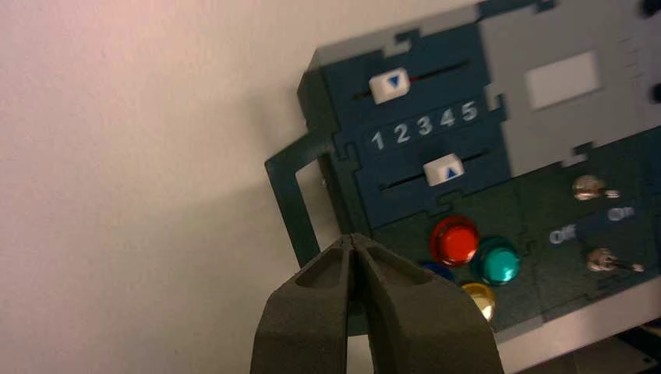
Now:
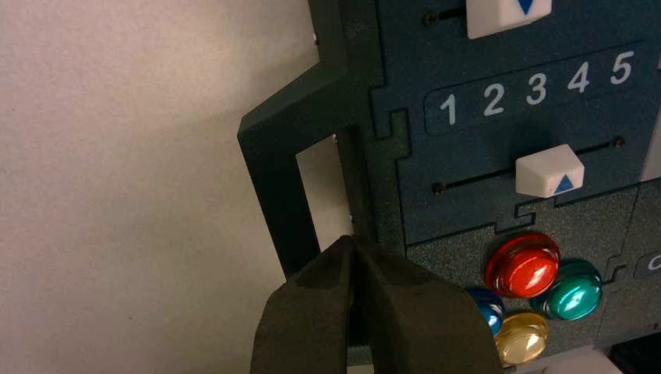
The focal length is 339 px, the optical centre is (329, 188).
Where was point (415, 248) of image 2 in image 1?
[378, 231]
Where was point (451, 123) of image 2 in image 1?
[380, 148]
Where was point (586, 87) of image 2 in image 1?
[452, 123]
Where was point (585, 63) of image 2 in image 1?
[447, 110]
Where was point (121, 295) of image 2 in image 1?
[172, 331]
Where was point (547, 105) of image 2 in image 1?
[433, 134]
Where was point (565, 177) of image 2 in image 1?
[449, 168]
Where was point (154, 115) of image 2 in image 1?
[207, 184]
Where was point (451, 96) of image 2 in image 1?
[377, 133]
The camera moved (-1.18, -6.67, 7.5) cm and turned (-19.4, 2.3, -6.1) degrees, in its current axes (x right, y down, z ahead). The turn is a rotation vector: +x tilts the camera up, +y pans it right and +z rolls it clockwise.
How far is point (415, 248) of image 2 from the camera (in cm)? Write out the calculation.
Match in image 1: (378, 231)
Lens distortion: small
Without the rotation = (378, 231) rotated by (19.4, -2.3, 6.1) degrees = (366, 120)
Parallax in y = 120 − 248 = -128 px
Pixels from centre = 120 − 188 = -68 px
Depth = (focal length × move down − pixels from centre × move ahead) / parallax = (339 × (-6.67) − (-68) × 7.5) / (-128) = (-2261.13 − (-510)) / (-128) = -1751.13 / (-128) = 13.7 cm
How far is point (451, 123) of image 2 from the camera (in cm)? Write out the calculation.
Match in image 1: (380, 148)
Lens distortion: small
Without the rotation = (380, 148) rotated by (19.4, -2.3, 6.1) degrees = (381, 28)
Parallax in y = 28 − 123 = -95 px
Pixels from centre = 28 − 188 = -160 px
Depth = (focal length × move down − pixels from centre × move ahead) / parallax = (339 × (-6.67) − (-160) × 7.5) / (-95) = (-2261.13 − (-1200)) / (-95) = -1061.13 / (-95) = 11.2 cm
